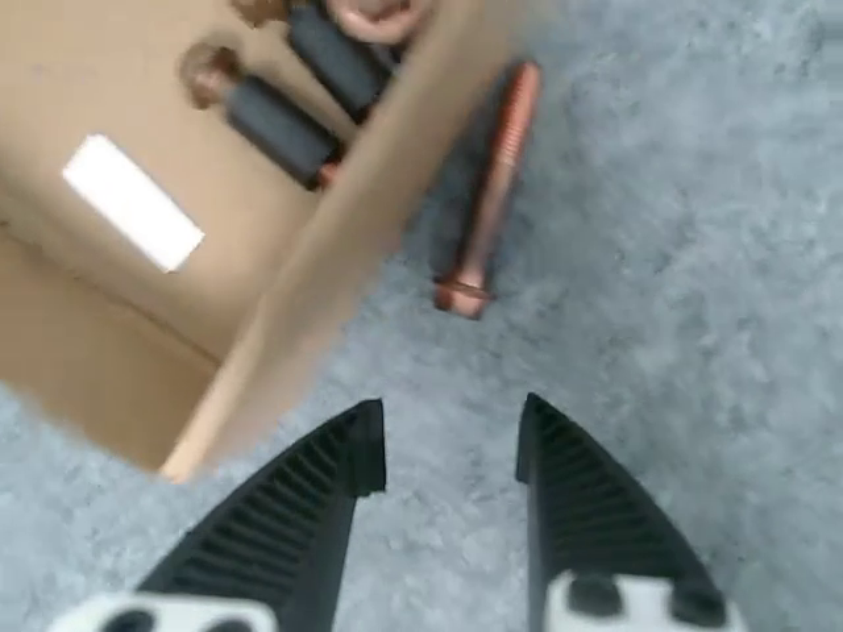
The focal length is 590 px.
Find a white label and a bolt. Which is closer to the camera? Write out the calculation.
White label: at (133, 200), depth ≈ 19.6 cm
Bolt: at (488, 198), depth ≈ 17.0 cm
Depths: 17.0 < 19.6
Closer: bolt
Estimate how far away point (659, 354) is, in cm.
17.7
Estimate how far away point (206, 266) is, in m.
0.20
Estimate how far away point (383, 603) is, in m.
0.20
